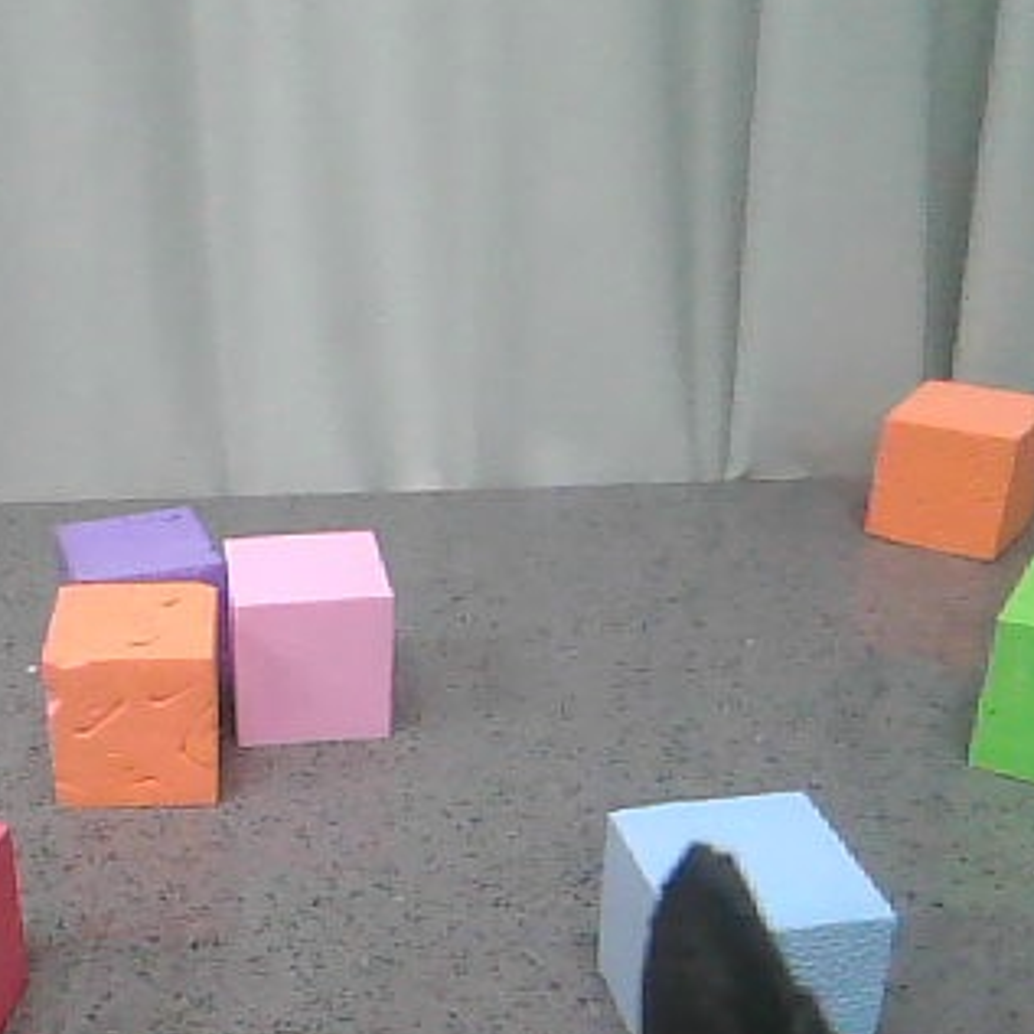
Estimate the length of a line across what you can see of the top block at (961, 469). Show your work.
Actual size ≈ 7.9 cm
Opposite edges: (946, 549), (978, 386)
Size in pixels = √((978 − 946)² + (549 − 386)²) = 166 px
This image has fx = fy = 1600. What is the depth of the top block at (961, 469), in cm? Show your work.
Depth = focal length × actual size ÷ size in pixels = 1600 × 7.9 ÷ 166 = 76.1 cm
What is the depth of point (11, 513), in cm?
82.3
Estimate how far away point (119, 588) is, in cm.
59.8
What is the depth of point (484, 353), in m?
0.80
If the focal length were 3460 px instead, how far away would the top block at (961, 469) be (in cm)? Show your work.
Depth = focal length × actual size ÷ size in pixels = 3460 × 7.9 ÷ 166 = 164.7 cm
